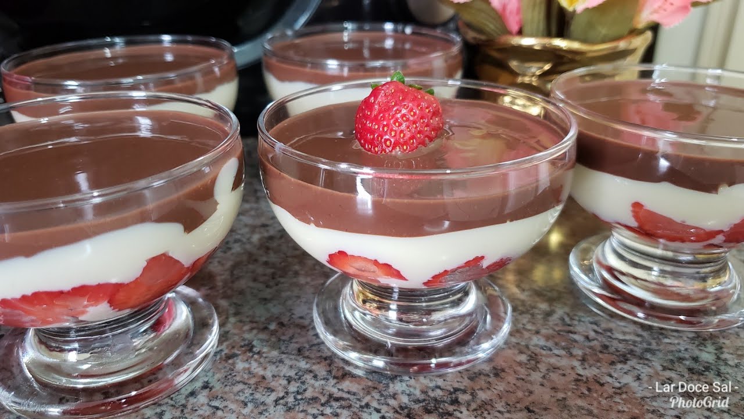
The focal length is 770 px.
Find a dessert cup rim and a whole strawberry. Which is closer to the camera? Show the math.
Dessert cup rim: at (420, 171), depth ≈ 22.3 cm
Whole strawberry: at (397, 118), depth ≈ 25.4 cm
Compare the depths: 22.3 < 25.4
Answer: dessert cup rim
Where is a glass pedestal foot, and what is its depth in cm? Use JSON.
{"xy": [412, 324], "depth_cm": 27.2}
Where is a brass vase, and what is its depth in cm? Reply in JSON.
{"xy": [545, 57], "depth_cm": 35.1}
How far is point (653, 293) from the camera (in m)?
0.288
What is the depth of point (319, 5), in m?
0.406
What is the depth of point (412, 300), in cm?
27.4
